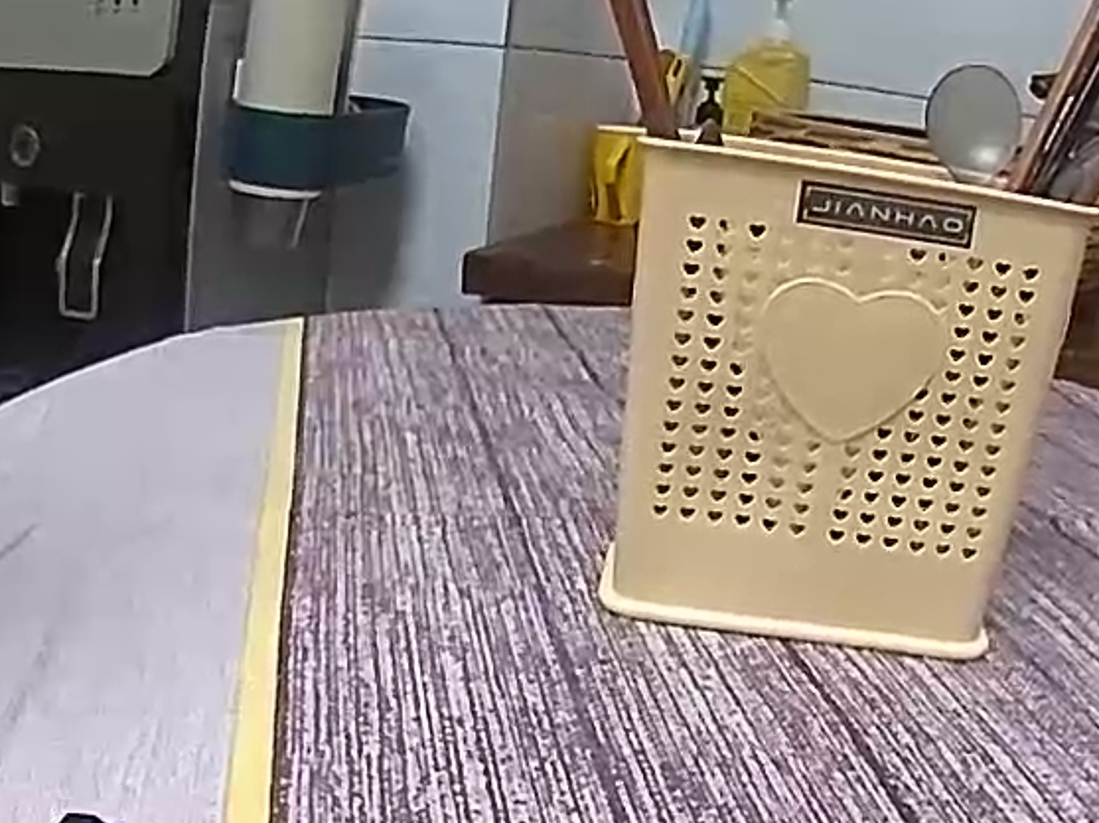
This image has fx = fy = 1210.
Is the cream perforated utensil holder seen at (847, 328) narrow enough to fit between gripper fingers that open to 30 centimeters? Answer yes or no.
yes

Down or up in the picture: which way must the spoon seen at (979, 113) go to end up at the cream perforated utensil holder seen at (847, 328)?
down

